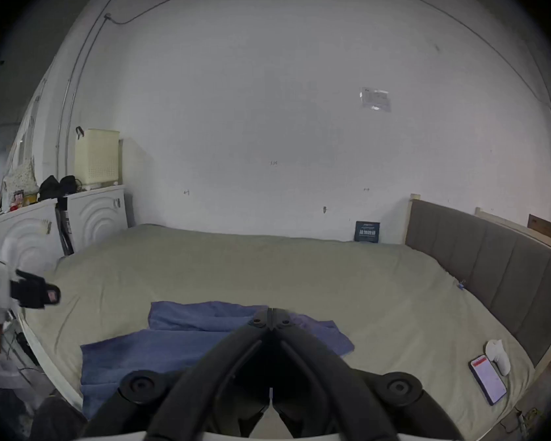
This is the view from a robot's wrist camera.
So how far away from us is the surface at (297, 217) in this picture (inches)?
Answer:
46.6 in
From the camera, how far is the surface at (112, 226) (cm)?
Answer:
106.7 cm
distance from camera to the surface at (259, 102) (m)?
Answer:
1.060 m
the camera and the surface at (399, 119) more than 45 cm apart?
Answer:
yes
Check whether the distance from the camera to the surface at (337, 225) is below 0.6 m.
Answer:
no
